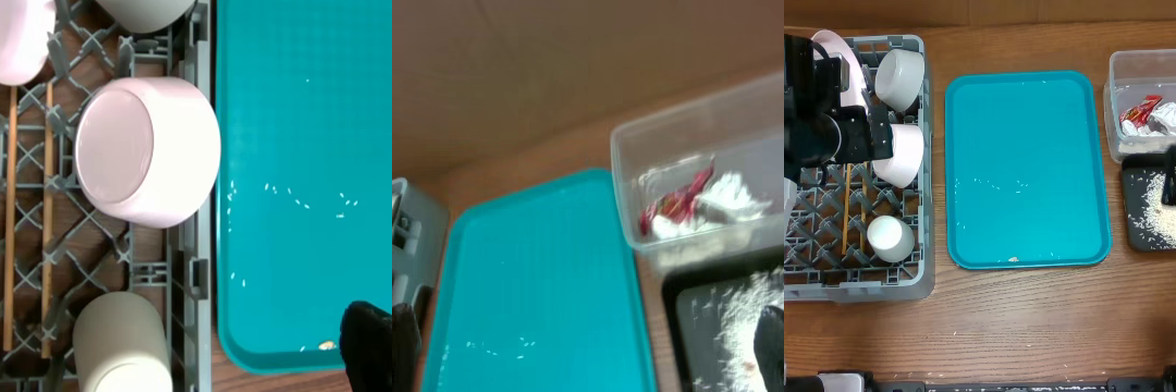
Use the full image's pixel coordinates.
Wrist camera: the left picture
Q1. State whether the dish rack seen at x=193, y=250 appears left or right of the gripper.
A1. right

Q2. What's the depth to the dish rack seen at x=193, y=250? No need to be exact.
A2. 286 mm

